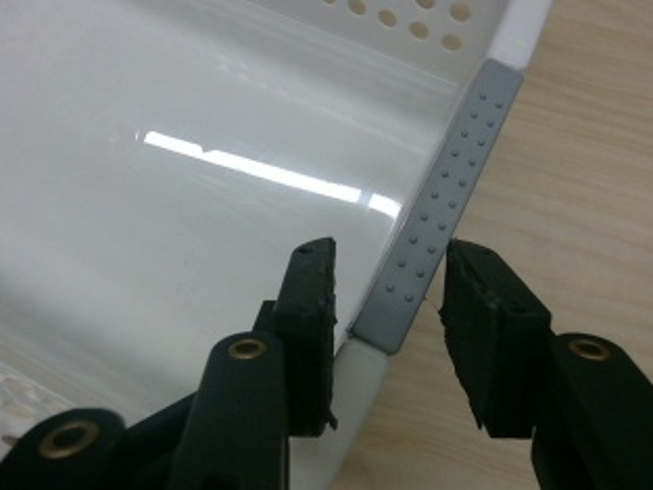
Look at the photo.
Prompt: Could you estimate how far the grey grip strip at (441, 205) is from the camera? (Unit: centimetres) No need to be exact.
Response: It's 10 centimetres away.

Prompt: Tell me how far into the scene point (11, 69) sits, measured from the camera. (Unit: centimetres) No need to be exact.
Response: Roughly 22 centimetres from the viewpoint.

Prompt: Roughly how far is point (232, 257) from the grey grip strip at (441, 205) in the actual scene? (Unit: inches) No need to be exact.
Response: Roughly 4 inches in a straight line.

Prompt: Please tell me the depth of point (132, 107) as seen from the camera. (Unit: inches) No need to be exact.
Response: Approximately 8 inches.

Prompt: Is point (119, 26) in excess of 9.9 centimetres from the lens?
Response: Yes.

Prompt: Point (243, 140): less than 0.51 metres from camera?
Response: Yes.

